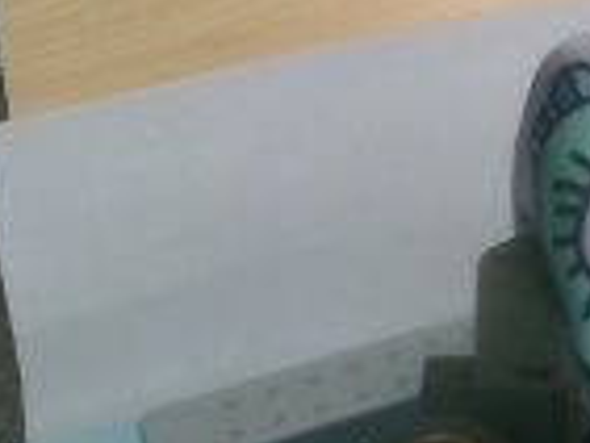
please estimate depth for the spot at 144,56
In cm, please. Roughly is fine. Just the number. 31
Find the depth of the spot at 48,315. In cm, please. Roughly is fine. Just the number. 24
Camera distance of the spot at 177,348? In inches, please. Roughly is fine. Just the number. 9
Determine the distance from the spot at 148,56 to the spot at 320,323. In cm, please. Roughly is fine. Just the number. 12
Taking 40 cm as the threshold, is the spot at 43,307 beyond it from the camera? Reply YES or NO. NO
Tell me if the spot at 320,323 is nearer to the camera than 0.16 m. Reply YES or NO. NO
